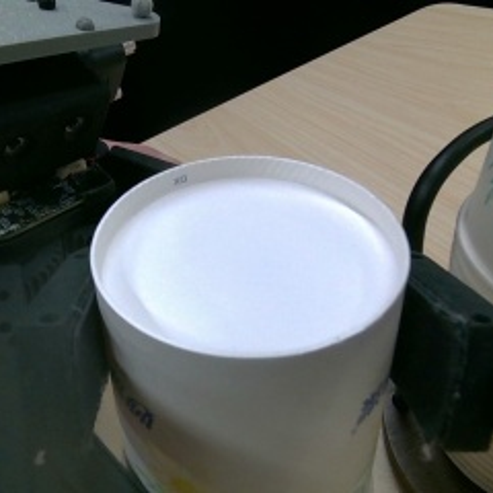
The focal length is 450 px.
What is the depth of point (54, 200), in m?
0.138
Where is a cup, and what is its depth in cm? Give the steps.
Pixel: (249, 249)
Opposite edges: (105, 324), (397, 324)
Apparent span = 397 - 105 = 292 px
Real span: about 4.4 cm
Distance = focal length * real span / apparent span = 450 * 4.4 / 292 = 6.8 cm
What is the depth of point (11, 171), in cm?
12.7
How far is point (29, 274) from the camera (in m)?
0.123
